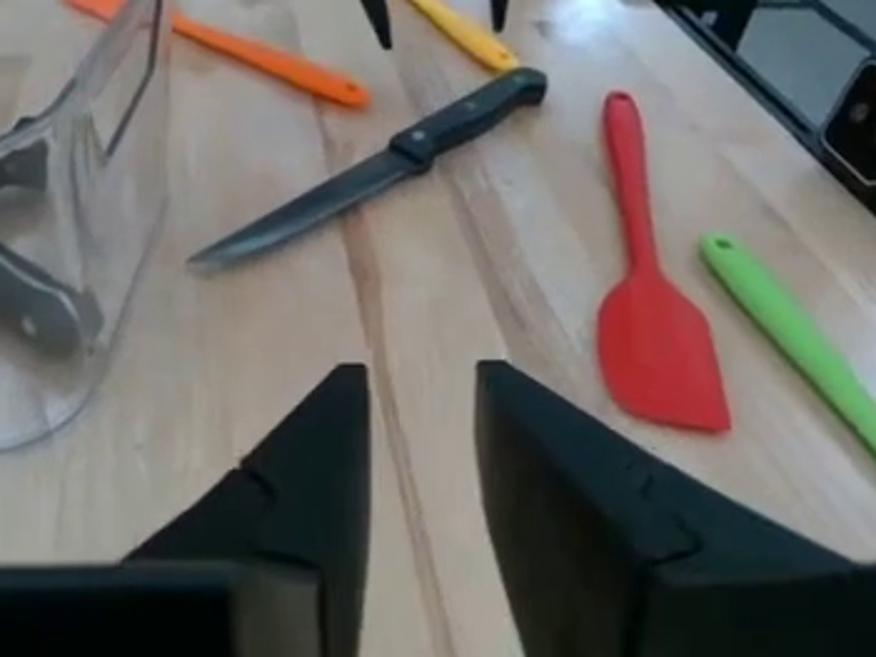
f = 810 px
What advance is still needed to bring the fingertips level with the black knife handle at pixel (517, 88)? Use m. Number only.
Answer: 0.288
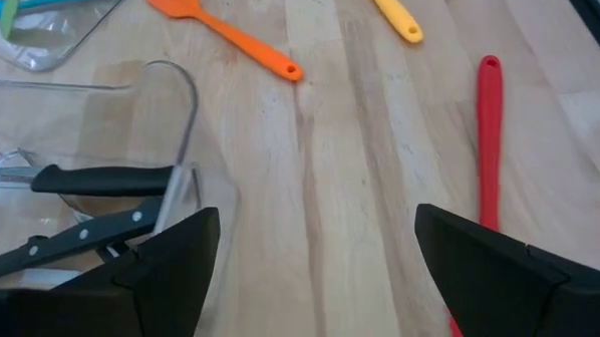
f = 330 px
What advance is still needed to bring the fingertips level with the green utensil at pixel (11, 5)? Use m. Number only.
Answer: 0.303
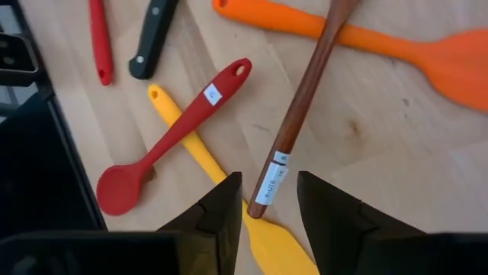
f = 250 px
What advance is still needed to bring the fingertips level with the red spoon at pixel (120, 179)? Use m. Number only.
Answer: 0.103
